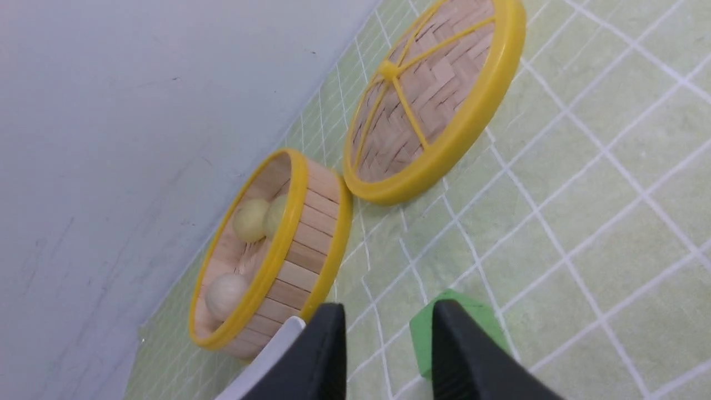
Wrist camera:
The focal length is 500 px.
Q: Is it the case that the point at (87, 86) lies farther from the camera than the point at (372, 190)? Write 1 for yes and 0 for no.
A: 1
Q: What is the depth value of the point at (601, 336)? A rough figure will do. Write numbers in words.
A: nine inches
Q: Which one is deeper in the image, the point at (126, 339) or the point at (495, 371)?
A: the point at (126, 339)
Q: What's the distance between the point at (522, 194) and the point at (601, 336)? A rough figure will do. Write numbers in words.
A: four inches
